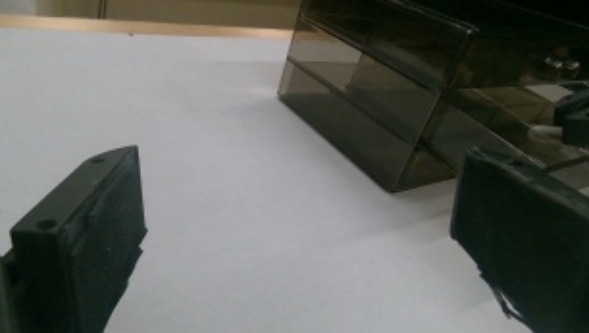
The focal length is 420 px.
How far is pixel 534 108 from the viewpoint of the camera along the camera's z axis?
0.31 metres

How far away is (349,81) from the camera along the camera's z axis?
0.953 feet

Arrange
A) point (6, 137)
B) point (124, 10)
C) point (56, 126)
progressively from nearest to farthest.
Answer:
point (6, 137)
point (56, 126)
point (124, 10)

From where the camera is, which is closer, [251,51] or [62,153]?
[62,153]

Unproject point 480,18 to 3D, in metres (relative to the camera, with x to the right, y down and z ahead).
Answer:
(0.110, -0.089, 0.259)

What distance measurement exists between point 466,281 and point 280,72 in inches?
10.80

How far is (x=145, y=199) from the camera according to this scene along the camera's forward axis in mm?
205

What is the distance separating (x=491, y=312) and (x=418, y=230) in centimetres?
5.8

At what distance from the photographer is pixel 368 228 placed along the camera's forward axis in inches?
9.34

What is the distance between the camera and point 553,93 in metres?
0.31

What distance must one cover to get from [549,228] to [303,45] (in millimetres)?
266

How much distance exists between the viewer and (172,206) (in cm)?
20.7

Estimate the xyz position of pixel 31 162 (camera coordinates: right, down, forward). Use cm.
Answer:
(-13.6, -0.2, 20.5)

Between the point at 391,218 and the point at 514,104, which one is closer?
the point at 391,218

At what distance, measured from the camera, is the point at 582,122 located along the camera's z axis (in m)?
0.28

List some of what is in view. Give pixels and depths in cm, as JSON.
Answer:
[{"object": "box", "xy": [385, 99], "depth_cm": 26.8}]

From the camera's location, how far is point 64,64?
312 millimetres

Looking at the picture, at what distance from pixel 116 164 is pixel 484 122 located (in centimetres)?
25.6
